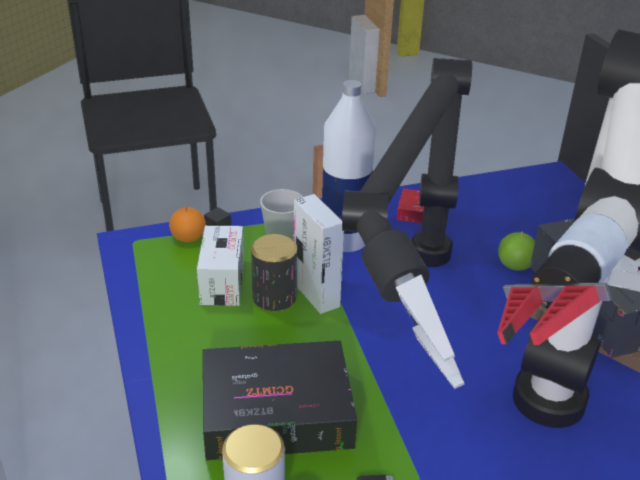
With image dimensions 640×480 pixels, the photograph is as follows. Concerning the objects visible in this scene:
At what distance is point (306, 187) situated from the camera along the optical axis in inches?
135.82

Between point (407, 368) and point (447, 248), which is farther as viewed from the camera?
point (447, 248)

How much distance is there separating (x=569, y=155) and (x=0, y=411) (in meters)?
1.745

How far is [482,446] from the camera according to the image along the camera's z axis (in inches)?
44.52

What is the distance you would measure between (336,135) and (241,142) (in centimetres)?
243.7

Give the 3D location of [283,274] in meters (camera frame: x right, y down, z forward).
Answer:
(-0.058, 0.055, 1.305)

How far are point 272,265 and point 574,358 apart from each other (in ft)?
1.551

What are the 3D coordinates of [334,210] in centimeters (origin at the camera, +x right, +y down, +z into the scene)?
(2.6, -5.2, 144.5)

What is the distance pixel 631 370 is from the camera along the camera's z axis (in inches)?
49.59

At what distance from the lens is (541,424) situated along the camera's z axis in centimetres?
115.9

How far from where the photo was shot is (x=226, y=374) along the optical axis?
1149 mm

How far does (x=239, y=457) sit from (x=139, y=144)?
6.505 feet

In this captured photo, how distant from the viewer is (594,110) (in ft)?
5.383

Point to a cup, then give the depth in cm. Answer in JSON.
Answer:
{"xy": [279, 204], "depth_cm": 151.2}

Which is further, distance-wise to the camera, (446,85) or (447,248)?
(447,248)

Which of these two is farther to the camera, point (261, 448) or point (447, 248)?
point (447, 248)

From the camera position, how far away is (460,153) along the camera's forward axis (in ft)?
12.203

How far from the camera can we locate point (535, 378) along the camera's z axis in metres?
1.164
